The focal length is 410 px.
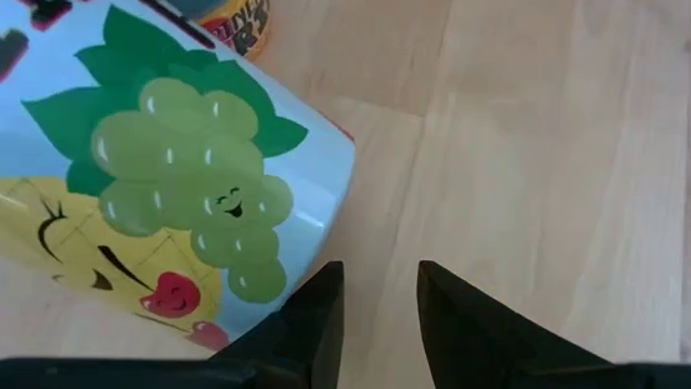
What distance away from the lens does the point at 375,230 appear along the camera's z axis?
0.14 m

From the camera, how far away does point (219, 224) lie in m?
0.07

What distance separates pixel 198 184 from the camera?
72 millimetres

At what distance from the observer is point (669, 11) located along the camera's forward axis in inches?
6.77

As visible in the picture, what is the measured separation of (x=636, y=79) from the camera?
0.16 m

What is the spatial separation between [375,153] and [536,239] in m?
0.06

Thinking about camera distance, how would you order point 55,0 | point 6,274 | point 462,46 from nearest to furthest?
point 55,0
point 6,274
point 462,46

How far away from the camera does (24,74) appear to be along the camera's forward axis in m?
0.06

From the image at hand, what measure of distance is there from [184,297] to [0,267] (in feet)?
0.32

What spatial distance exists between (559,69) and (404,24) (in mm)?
64

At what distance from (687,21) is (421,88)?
119mm

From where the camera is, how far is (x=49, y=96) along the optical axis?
2.53 inches

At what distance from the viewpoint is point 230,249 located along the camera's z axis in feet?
0.25

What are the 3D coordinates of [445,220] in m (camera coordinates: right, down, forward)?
(0.035, 0.009, 0.140)

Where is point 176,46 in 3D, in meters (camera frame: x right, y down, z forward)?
(-0.030, -0.026, 0.071)

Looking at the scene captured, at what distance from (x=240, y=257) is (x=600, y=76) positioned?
159 millimetres

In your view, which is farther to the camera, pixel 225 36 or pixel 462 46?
pixel 462 46

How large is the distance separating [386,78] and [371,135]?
25 mm

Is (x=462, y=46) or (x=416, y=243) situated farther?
(x=462, y=46)

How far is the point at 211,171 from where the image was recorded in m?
0.07

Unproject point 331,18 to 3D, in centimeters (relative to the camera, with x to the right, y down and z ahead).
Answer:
(-0.6, -7.1, 16.5)

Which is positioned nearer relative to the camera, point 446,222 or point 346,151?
point 346,151

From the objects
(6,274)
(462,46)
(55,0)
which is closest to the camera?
(55,0)
